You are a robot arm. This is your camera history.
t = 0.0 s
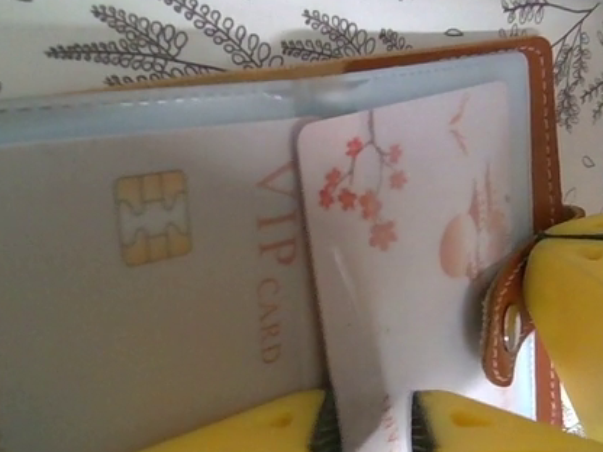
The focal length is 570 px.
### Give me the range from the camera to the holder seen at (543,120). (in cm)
11.8

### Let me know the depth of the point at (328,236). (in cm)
8.3

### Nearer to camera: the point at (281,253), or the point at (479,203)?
point at (281,253)

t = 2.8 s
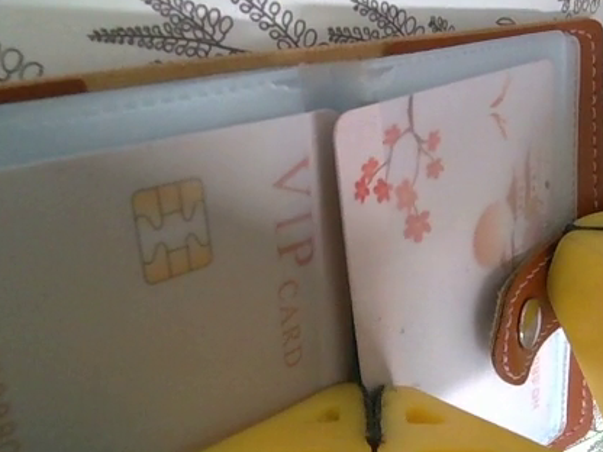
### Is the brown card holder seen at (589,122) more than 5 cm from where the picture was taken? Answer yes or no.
Yes.

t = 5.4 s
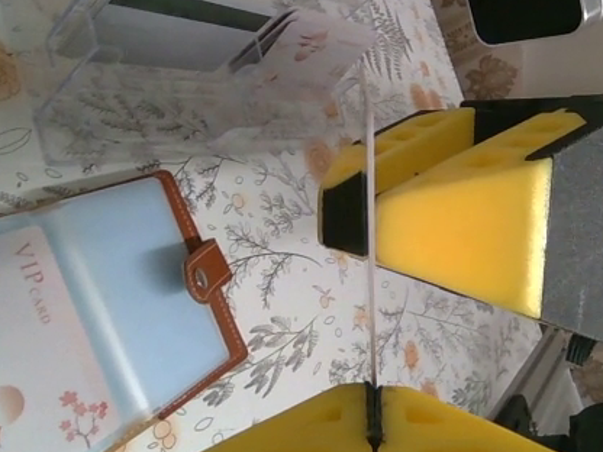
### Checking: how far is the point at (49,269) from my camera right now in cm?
22.6

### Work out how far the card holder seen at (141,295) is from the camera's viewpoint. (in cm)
25.3

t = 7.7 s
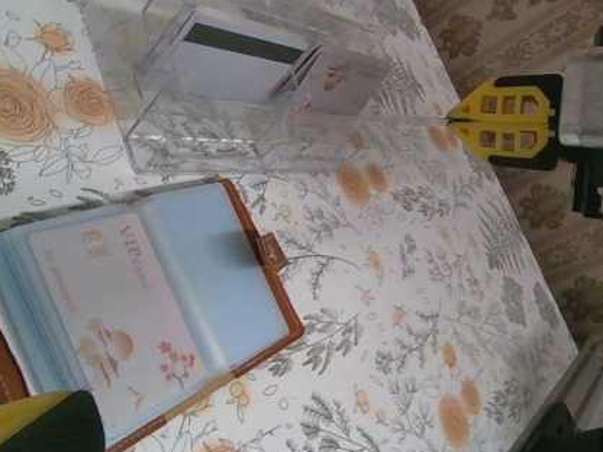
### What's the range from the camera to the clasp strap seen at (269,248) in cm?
32.7

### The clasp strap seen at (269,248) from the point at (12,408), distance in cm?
23.9

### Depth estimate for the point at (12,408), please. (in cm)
8.9

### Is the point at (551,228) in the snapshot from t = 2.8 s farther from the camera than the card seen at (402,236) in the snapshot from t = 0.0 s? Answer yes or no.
Yes.

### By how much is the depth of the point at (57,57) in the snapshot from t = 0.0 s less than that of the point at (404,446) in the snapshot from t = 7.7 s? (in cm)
29.9

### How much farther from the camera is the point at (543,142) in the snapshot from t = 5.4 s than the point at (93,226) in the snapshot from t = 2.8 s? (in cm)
5.6

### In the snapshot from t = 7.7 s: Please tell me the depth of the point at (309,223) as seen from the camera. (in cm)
40.1

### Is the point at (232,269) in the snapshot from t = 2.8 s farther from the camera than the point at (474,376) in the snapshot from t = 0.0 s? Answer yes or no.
No.

